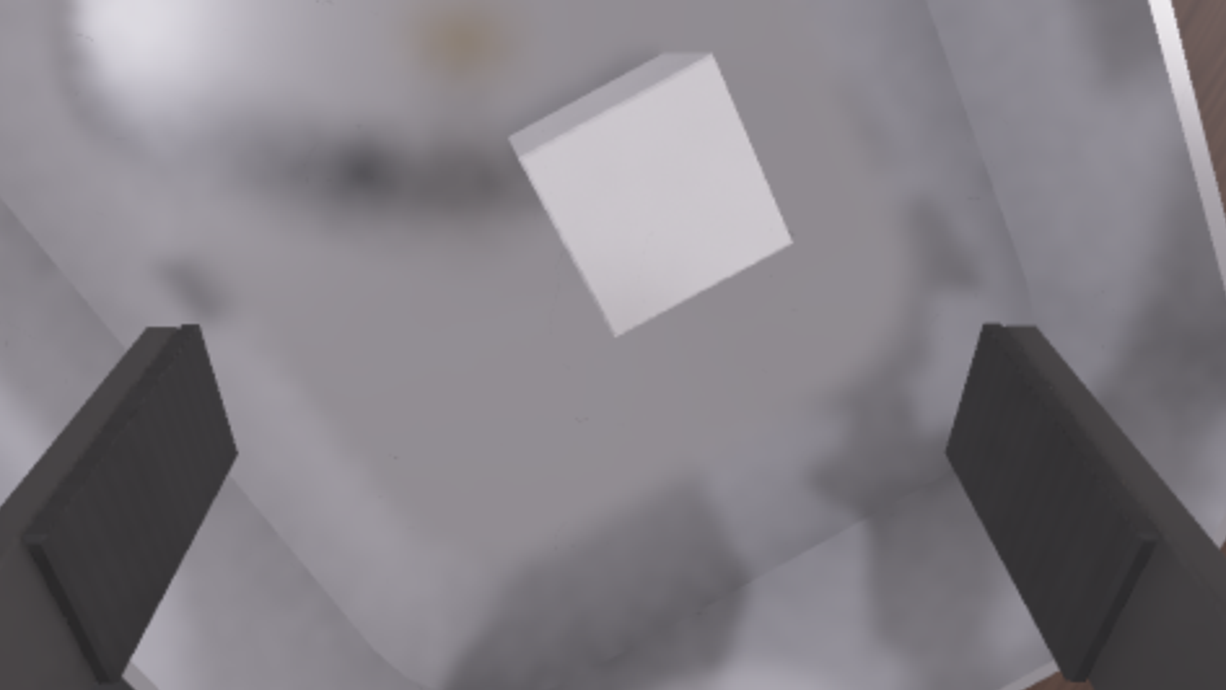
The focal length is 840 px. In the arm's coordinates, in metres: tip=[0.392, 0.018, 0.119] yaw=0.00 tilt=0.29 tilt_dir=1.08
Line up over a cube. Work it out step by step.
Cube: at (654, 188)
Going straight down, the gripper lands at: (523, 206)
Error right in the picture: about 0.026 m
Error up in the picture: about 0.011 m
Picture right, in the arm's axes = (cos(yaw), sin(yaw)) = (cos(0.00), sin(0.00)) = (1.000, 0.000)
Picture up, in the arm's axes = (-sin(yaw), cos(yaw)) = (0.000, 1.000)
Move = error right * picture right + error up * picture up = 0.026 * (1.000, 0.000) + 0.011 * (0.000, 1.000) = (0.026, 0.011) m
New position = tip + move = (0.392, 0.018) + (0.026, 0.011) = (0.418, 0.029) m
Length of the move = sqrt(0.026^2 + 0.011^2) = 0.028 m
Already lined up (within 0.02 m)? 0.028 >= 0.02, so no
